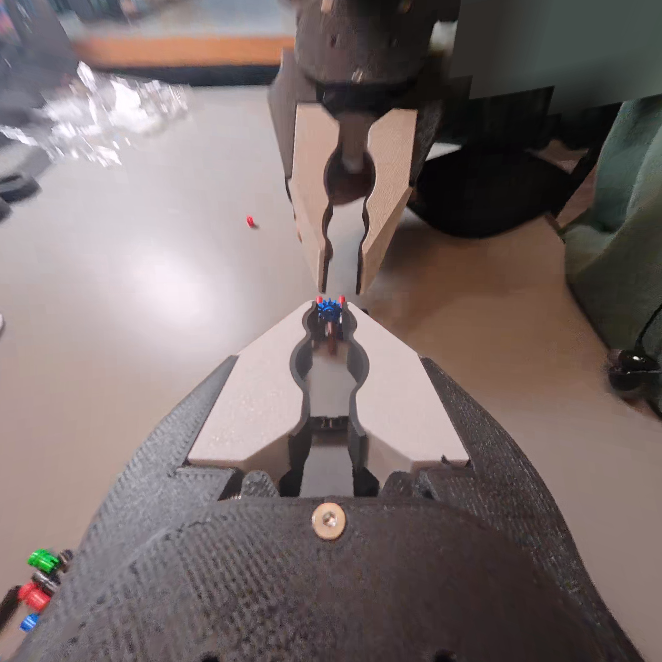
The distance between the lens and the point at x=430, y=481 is 6 centimeters.
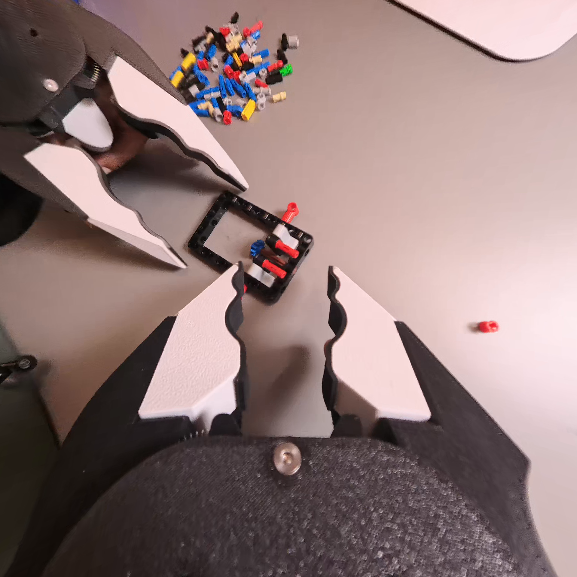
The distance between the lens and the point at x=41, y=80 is 13 centimeters.
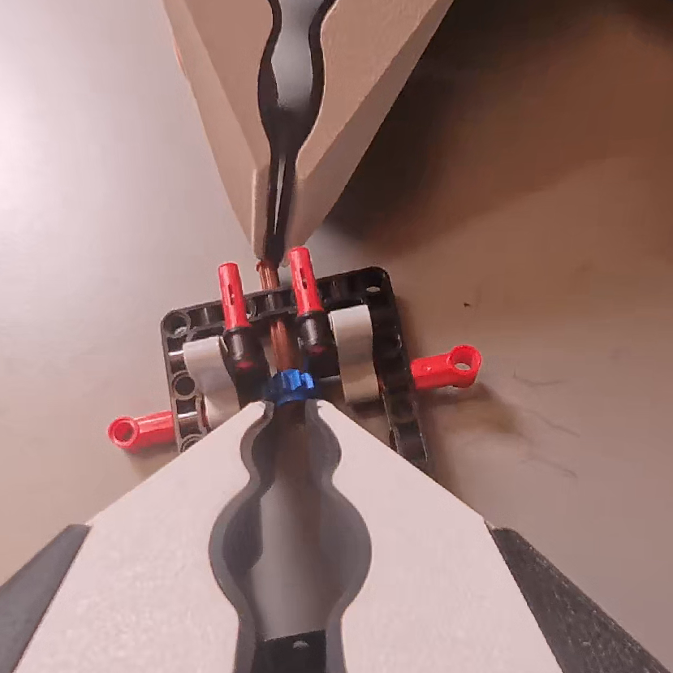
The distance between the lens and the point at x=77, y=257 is 18 centimeters.
